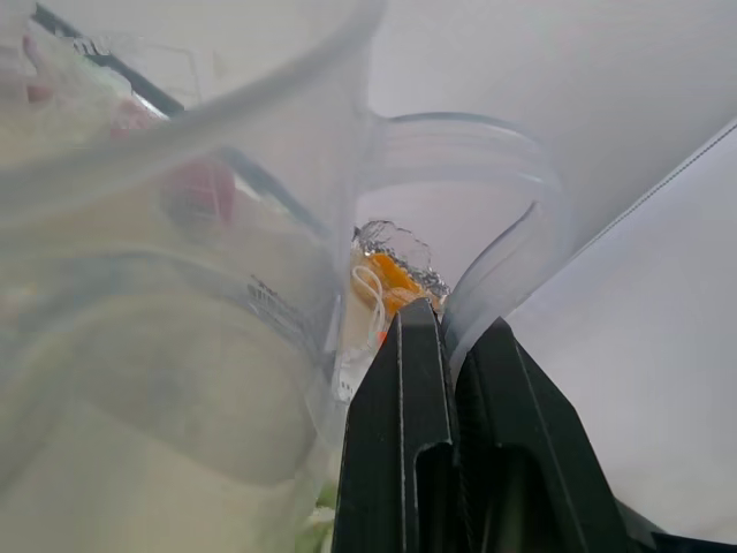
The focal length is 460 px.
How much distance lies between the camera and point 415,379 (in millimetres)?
67

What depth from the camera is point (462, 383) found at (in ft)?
0.233

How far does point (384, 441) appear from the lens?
0.061m

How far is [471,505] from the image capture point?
0.064 metres

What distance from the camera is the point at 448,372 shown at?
6.9cm

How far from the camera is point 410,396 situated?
6.5 cm

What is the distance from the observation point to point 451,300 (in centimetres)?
8.4
